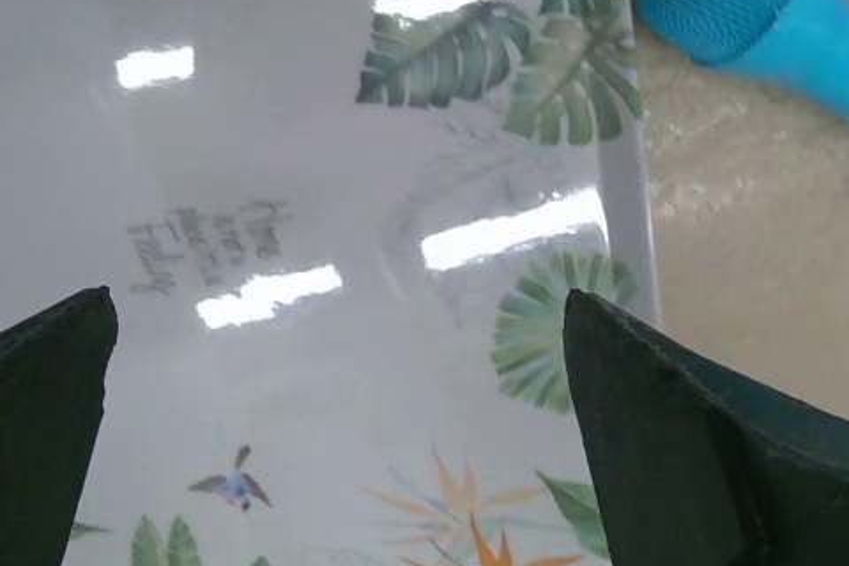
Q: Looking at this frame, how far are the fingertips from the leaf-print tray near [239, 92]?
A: I estimate 5.2 inches.
